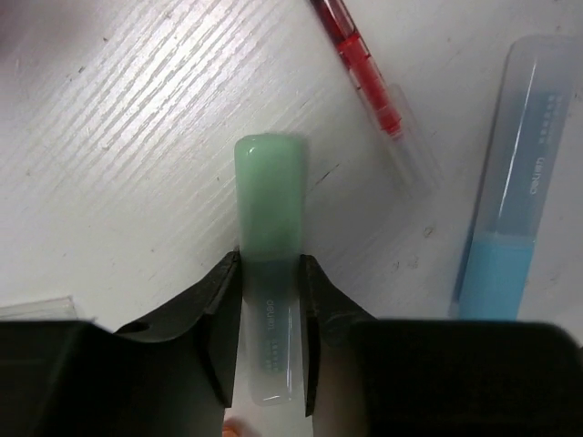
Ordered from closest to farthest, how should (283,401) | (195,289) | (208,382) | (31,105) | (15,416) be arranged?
(15,416), (208,382), (195,289), (31,105), (283,401)

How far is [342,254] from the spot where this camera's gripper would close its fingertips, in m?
0.031

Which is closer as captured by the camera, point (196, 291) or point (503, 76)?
point (196, 291)

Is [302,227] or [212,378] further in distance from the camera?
[302,227]

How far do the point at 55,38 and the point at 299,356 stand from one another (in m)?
0.156

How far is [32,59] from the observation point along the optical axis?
4.89 inches

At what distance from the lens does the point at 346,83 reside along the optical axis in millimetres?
134

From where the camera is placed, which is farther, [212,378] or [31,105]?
[31,105]

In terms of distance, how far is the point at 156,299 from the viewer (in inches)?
6.07

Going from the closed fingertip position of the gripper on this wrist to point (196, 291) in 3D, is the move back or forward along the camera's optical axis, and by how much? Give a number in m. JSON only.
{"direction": "back", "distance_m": 0.049}

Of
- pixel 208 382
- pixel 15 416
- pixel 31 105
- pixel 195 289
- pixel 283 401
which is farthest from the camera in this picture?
pixel 283 401

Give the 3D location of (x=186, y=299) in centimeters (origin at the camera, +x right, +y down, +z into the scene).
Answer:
(-2.6, 2.1, 9.4)

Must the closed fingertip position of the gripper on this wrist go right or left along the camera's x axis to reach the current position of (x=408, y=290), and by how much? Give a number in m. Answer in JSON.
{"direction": "right", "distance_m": 0.061}

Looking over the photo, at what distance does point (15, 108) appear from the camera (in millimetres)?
128

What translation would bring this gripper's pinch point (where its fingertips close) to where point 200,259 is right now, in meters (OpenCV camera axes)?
(-0.030, -0.001, 0.001)

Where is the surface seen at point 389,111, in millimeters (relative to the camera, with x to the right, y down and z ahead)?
(40, -42, 135)

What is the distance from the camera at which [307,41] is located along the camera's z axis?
129 millimetres

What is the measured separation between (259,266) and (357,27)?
0.315ft

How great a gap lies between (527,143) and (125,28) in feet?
0.516

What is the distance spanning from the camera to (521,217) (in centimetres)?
14.0

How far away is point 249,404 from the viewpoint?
0.571 feet

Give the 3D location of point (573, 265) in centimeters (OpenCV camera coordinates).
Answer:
(13.4, 2.0, 16.4)

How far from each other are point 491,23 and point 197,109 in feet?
0.374

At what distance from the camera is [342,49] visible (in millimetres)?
128

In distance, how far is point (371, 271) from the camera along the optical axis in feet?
0.517

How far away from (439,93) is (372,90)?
2.7 centimetres

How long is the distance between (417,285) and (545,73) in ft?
0.323
